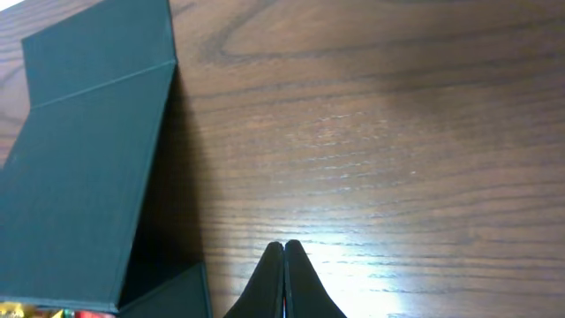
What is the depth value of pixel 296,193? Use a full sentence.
The distance between the lens and pixel 296,193 is 20.5 centimeters.
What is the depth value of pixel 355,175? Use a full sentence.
The distance between the lens and pixel 355,175 is 18.9 centimeters.
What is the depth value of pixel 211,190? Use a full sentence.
The distance between the lens and pixel 211,190 is 23.0 centimeters.
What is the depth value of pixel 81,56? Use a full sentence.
The distance between the lens and pixel 81,56 is 27.5 centimeters.
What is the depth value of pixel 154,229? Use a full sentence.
The distance between the lens and pixel 154,229 is 25.3 centimeters.
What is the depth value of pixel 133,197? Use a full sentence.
The distance between the lens and pixel 133,197 is 19.1 centimeters.
